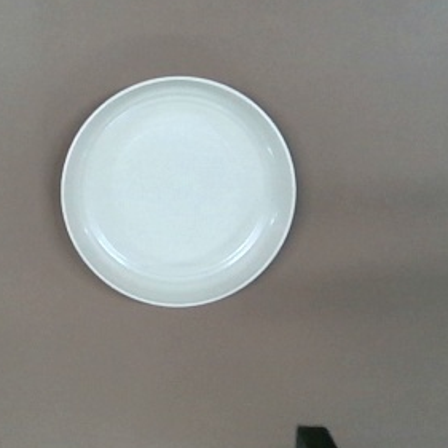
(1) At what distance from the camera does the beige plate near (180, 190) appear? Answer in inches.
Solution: 21.4 in.
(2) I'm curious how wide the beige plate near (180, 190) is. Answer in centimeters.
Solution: 19.9 cm.
